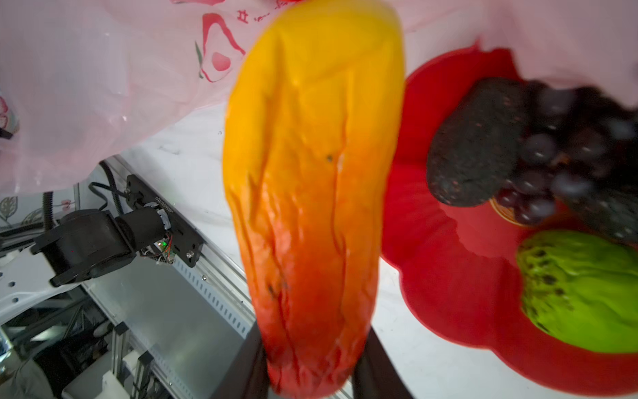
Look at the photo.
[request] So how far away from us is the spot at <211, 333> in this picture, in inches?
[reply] 18.1 in or so.
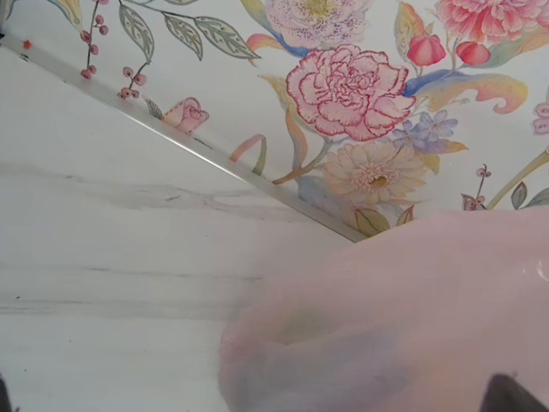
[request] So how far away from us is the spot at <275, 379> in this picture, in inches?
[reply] 16.5 in or so.
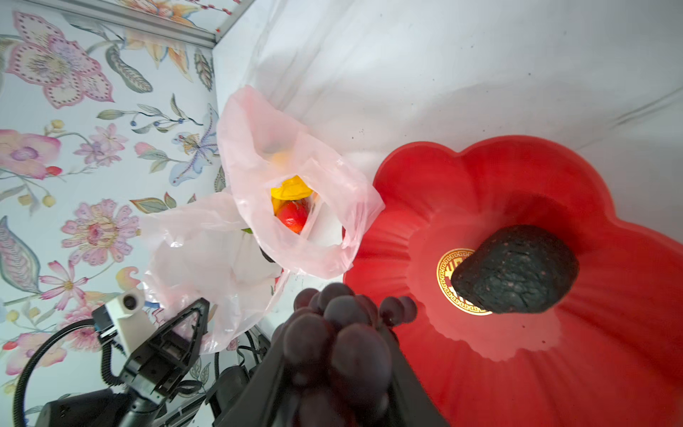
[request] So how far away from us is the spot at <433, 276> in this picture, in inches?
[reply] 10.0 in or so.
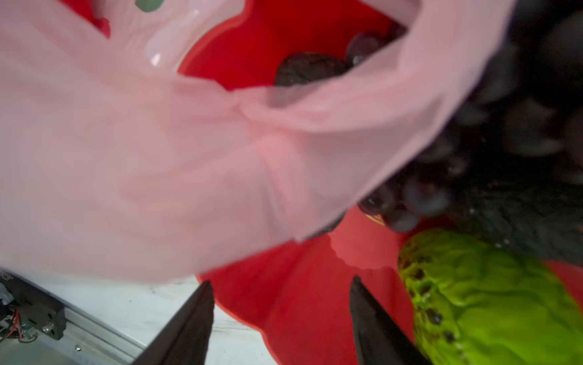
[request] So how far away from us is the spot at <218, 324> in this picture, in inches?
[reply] 9.4 in or so.
